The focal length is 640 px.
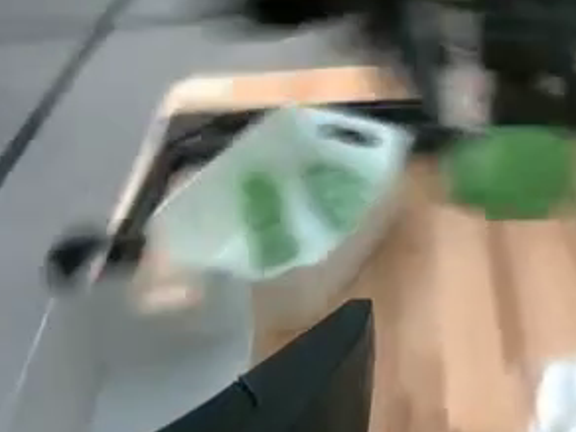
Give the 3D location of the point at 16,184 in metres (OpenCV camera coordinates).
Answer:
(-0.829, -0.099, 2.233)

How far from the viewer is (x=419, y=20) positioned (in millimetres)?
187

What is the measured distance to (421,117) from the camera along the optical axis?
0.196 meters

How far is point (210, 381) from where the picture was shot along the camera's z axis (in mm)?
579

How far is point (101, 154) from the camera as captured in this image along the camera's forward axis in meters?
2.250

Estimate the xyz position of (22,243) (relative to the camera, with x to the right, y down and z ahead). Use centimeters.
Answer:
(-73.3, 7.9, 201.5)

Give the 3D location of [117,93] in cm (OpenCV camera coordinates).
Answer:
(-60.1, -44.7, 251.4)

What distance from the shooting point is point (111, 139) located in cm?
230.4

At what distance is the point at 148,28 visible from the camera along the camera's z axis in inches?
112.26

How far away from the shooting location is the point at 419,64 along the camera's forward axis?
0.184m

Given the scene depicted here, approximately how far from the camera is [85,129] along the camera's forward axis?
7.842ft

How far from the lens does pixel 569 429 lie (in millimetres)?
445
